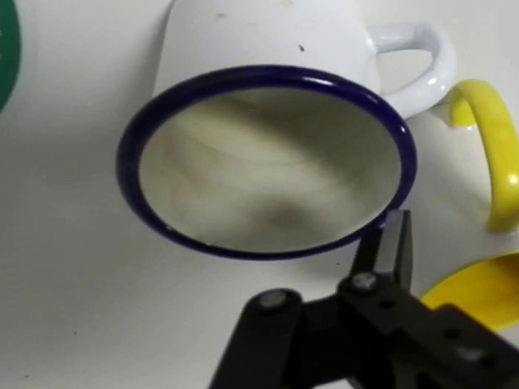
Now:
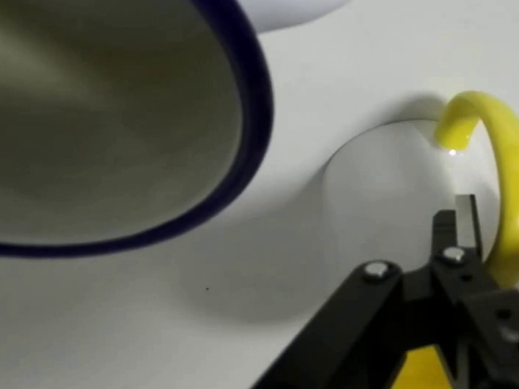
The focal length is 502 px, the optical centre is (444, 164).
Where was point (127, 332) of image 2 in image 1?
hidden
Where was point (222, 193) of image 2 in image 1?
[389, 211]
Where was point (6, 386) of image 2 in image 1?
[201, 352]
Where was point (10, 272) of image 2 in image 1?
[207, 270]
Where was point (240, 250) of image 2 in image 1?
hidden
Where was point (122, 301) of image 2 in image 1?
[279, 282]
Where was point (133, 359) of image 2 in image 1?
hidden
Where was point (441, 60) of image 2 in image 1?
[496, 82]
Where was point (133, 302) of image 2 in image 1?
[286, 282]
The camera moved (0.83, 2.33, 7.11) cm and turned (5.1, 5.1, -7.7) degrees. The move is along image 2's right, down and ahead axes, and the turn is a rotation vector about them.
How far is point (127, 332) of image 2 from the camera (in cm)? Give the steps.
Match in image 1: hidden, so can't triangulate
Estimated depth ≈ 28.2 cm
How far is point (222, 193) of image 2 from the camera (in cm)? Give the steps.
Match in image 1: (389, 211)
Lens distortion: small
With the camera's turn undone = (389, 211) rotated by (-5.1, -5.1, 7.7) degrees = (333, 246)
Disparity in x = 333 - 222 = 111 px
Pixels from centre = 333 - 444 = -111 px
Depth = (focal length × move right - pixels from centre × move ahead) / disparity = (502 × 0.83 - (-111) × 7.11) / 111 = (416.66 - (-789.21)) / 111 = 1205.87 / 111 = 10.9 cm
